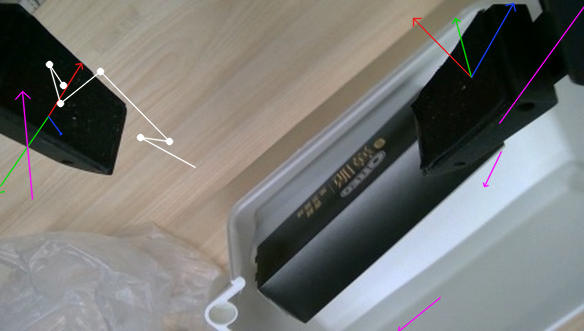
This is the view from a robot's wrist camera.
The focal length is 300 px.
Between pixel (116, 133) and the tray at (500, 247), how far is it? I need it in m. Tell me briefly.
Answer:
Somewhere around 0.323 metres.
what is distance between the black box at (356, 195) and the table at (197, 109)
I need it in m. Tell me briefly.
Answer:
I'd say 0.126 metres.
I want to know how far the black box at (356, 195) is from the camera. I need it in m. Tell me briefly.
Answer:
Depth: 0.191 metres.
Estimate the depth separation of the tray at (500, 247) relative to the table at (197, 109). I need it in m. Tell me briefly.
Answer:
Approximately 0.063 metres.
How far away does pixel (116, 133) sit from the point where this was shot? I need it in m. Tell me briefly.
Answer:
Somewhere near 0.089 metres.
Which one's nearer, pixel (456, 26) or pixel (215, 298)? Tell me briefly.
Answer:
It's pixel (215, 298).
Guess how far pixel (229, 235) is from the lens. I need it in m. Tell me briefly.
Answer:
Roughly 0.199 metres from the viewpoint.
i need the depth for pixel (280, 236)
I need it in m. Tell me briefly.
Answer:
That's 0.230 metres.
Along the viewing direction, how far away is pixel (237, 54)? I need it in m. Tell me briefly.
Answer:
About 0.207 metres.
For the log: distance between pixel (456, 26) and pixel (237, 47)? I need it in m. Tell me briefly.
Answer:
0.149 metres or so.
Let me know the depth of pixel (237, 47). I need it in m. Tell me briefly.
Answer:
Close to 0.206 metres.
